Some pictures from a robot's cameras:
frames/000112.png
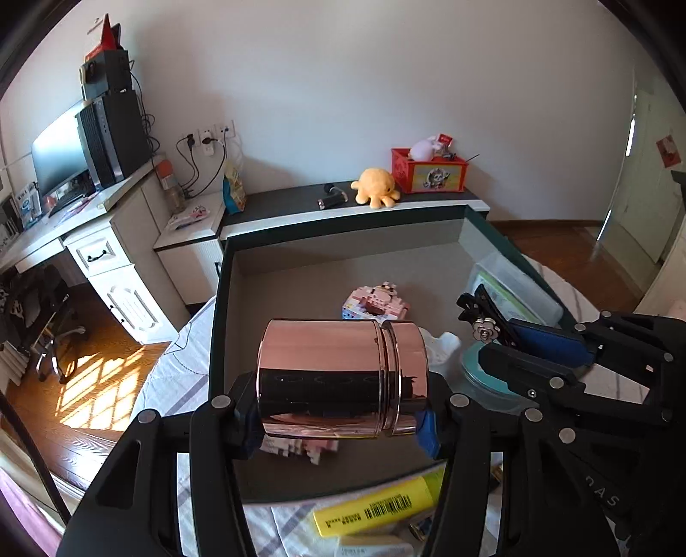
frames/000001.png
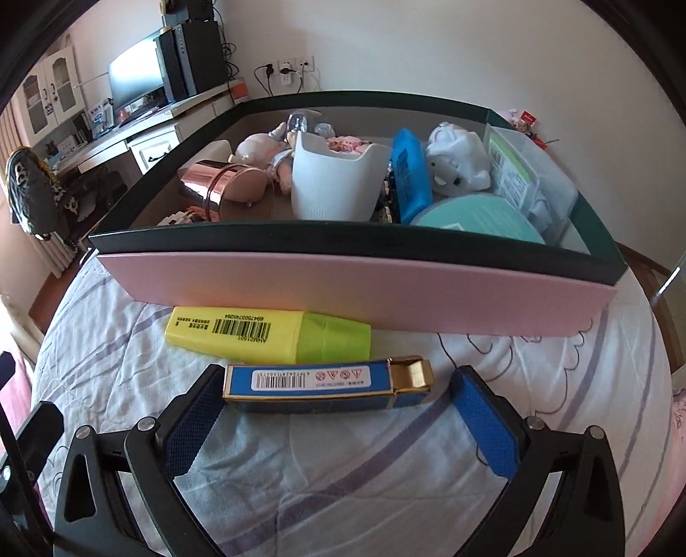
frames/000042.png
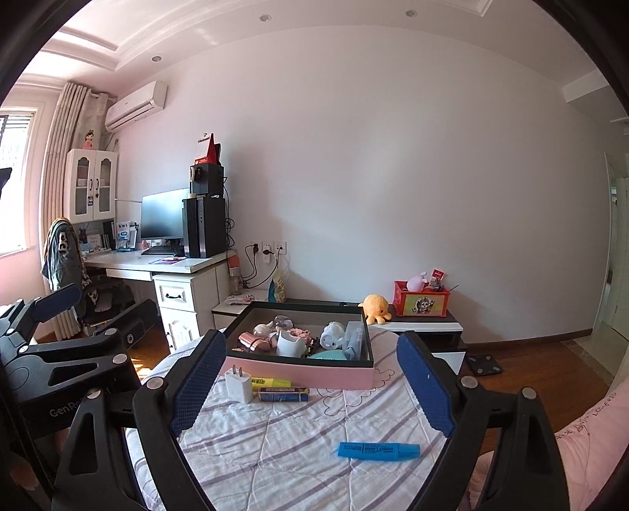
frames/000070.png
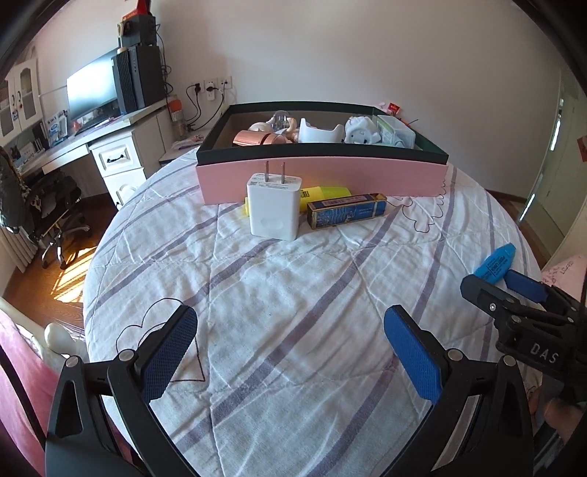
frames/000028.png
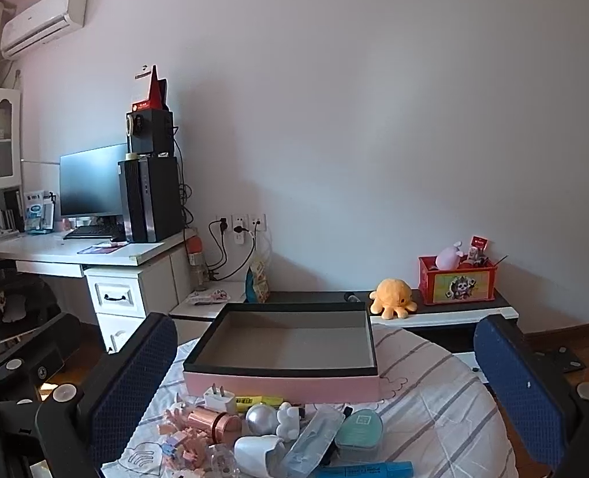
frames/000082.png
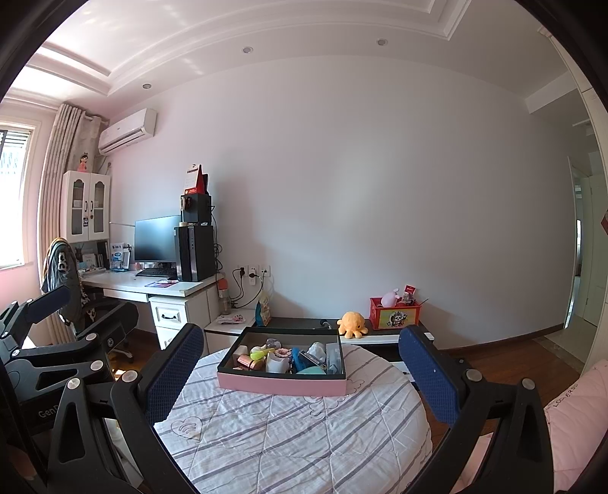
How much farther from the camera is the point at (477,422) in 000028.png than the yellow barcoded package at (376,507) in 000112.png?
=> 9.8 in
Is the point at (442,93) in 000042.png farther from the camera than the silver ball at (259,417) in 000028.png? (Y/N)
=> Y
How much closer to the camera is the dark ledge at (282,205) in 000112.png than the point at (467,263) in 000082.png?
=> 17.1 in
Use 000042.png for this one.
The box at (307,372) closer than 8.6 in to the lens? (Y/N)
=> N
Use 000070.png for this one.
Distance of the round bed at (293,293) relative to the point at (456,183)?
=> ~12.1 in
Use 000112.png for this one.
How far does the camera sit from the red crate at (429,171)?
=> ~42.1 in
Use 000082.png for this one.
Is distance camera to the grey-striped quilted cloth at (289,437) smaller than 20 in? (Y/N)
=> Y
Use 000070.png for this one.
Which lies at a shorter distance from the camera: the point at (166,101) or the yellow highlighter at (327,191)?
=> The yellow highlighter at (327,191)
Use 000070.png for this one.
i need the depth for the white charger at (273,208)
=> ~6.6 in
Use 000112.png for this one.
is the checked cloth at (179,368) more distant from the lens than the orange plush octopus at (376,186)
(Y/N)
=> N
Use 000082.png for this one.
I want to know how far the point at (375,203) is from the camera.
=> ~61.8 in
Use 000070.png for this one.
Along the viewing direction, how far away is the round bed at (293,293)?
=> ~5.8 in
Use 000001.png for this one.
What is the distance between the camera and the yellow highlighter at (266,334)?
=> ~4.2 in
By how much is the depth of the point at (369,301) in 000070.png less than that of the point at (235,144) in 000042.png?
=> 54.4 in
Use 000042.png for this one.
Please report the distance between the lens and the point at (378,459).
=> ~8.5 in
